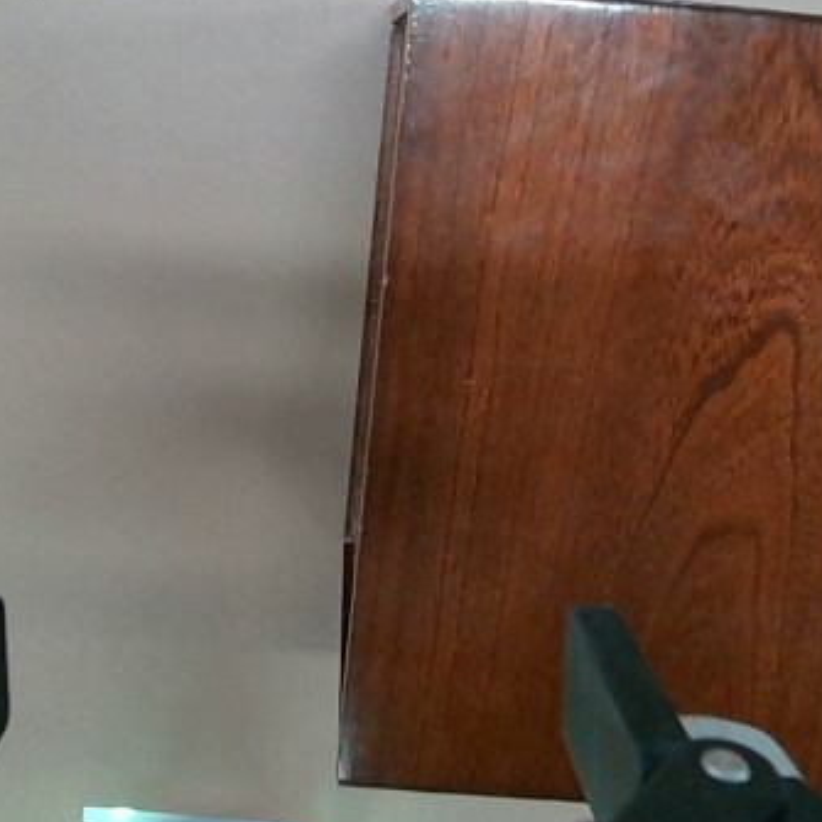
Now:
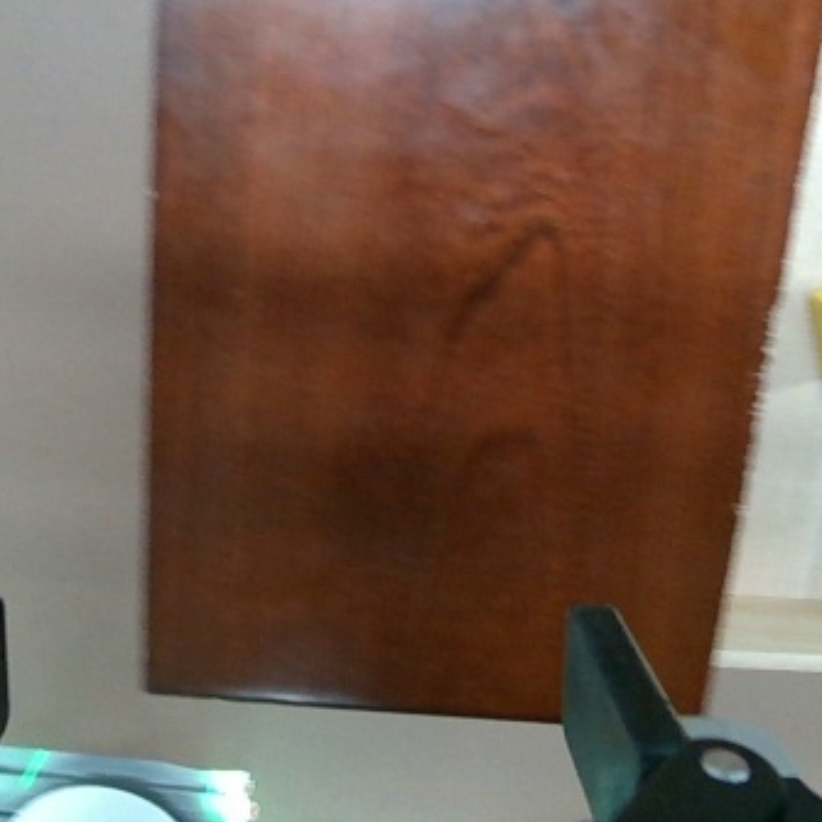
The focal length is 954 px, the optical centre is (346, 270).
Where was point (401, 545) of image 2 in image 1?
hidden
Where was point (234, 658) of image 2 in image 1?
[434, 750]
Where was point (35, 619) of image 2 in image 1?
[147, 679]
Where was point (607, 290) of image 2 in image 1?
out of view
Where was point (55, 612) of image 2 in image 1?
[168, 672]
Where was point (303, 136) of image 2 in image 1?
[546, 224]
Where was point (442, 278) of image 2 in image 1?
[677, 369]
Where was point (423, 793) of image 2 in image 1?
out of view
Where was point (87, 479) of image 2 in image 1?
[209, 538]
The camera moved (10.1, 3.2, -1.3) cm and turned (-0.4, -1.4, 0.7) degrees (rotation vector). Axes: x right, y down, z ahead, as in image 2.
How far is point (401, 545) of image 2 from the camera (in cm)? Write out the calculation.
Same point in image 1: hidden, so can't triangulate
Depth ≈ 41.2 cm
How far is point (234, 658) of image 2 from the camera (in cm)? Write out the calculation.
Same point in image 1: (434, 750)
Lens distortion: small
Without the rotation = (434, 750) rotated by (0.4, 1.4, -0.7) degrees = (463, 742)
Parallax in x = 463 - 234 = 229 px
Pixels from centre = 463 - 346 = 117 px
Depth = (focal length * move right - pixels from centre * move ahead) / parallax = (954 * 10.1 - 117 * (-1.3)) / 229 = (9635.4 - (-152.1)) / 229 = 9787.5 / 229 = 42.7 cm
